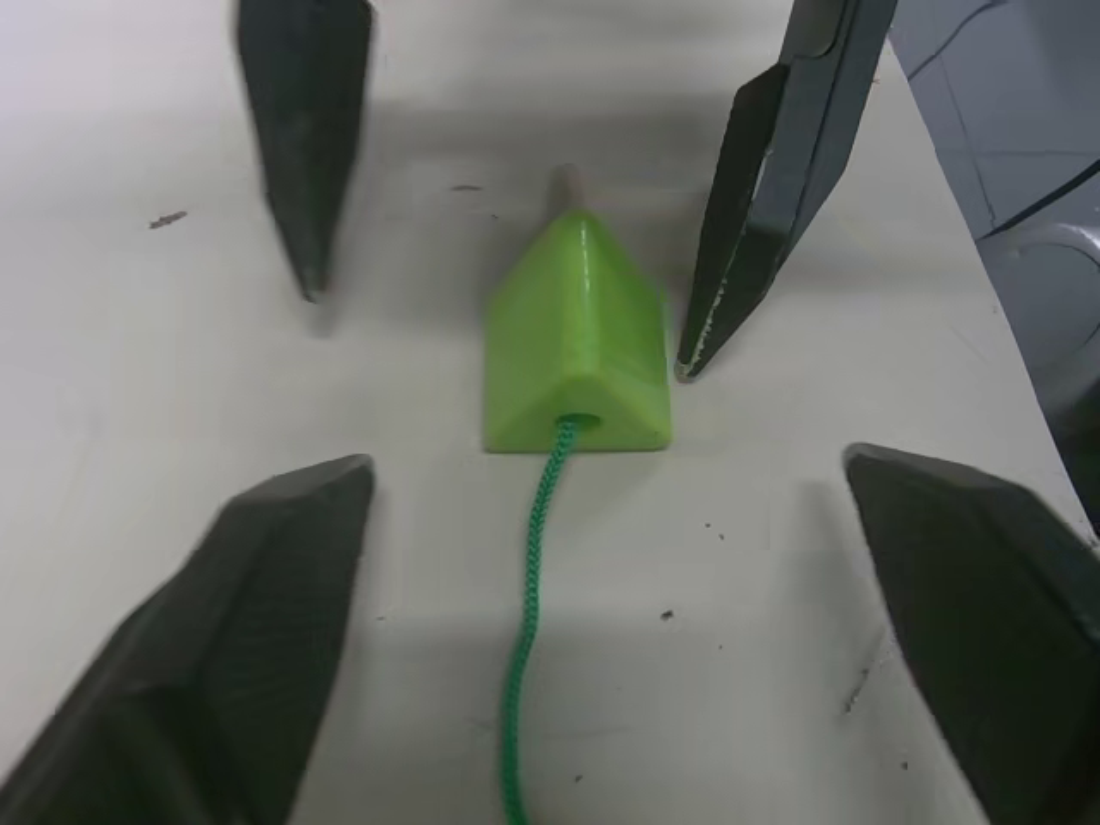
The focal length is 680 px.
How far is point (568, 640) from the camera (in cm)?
10.5
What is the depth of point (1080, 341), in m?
0.27
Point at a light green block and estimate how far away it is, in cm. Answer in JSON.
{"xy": [574, 336], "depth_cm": 9.9}
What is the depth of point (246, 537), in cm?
6.7
